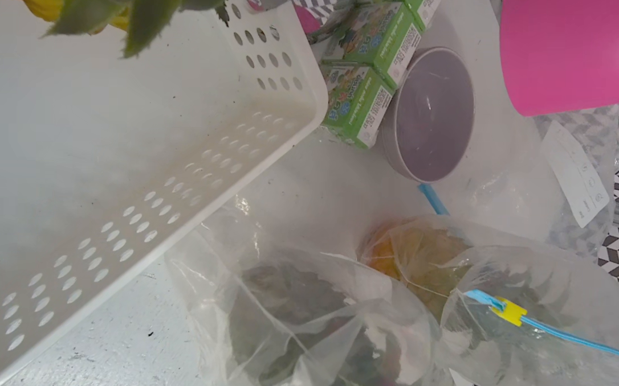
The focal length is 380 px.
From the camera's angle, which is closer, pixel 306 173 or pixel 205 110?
pixel 205 110

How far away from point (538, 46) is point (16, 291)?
331 millimetres

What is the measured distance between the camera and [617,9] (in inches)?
6.90

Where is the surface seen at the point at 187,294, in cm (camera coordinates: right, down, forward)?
(-9.7, 8.0, 32.7)

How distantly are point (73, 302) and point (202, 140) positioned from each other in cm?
13.2

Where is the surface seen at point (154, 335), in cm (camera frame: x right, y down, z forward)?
(-12.1, 10.9, 32.1)

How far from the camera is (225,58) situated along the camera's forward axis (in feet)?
0.989

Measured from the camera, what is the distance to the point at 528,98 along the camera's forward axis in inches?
8.79

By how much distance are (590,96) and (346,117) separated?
159 millimetres

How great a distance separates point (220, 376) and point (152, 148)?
196 mm

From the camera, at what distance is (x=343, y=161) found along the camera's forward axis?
38.5 centimetres

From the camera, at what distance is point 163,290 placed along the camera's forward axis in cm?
31.8

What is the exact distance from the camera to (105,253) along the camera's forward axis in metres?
0.243

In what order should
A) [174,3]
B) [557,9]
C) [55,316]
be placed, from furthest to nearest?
[55,316]
[557,9]
[174,3]

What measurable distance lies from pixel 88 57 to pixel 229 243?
0.153 meters

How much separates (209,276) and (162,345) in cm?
6.4

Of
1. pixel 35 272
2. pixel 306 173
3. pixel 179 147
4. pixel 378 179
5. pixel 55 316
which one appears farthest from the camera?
pixel 378 179

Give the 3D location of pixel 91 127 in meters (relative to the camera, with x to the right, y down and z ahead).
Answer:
(-0.135, -0.037, 0.271)

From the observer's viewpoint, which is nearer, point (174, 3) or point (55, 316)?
point (174, 3)

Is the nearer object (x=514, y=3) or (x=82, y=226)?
(x=514, y=3)

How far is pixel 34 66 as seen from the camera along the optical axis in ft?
0.827

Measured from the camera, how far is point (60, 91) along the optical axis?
0.854 feet

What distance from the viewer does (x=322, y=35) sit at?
33.0 centimetres
